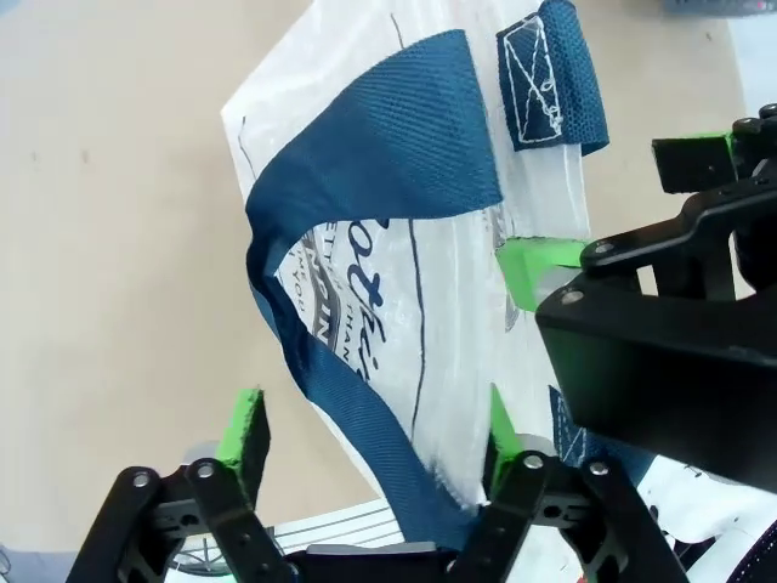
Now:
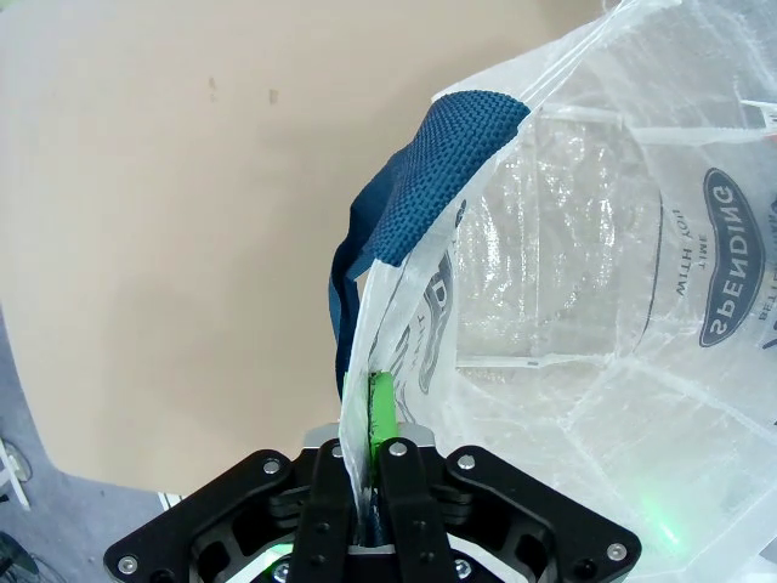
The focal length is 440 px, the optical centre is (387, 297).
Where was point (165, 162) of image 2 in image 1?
[11, 245]
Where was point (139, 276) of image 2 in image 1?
[15, 356]
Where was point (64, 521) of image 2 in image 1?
out of view
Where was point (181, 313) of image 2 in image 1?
[58, 383]
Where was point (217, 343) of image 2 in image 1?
[95, 403]
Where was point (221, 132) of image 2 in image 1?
[49, 207]
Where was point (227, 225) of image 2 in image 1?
[73, 292]
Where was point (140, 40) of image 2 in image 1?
out of view
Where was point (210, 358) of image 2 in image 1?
[93, 419]
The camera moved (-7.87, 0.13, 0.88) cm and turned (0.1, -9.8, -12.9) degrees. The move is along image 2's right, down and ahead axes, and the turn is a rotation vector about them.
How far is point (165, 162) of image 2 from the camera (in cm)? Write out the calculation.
Same point in image 1: (11, 245)
Lens distortion: too large to triangulate
Depth ≈ 34.8 cm
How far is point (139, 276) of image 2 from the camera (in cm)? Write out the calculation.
Same point in image 1: (15, 356)
Lens distortion: too large to triangulate
Depth ≈ 37.5 cm
